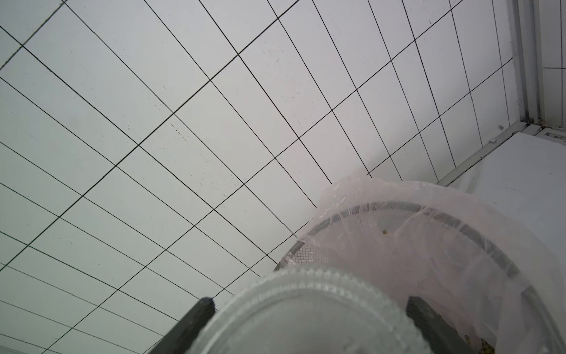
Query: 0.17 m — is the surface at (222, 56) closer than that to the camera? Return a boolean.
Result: False
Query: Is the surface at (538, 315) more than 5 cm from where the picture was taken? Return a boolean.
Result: True
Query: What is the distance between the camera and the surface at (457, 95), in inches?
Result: Approximately 16.8 in
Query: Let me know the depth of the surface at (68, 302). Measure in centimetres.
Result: Approximately 49.8 cm
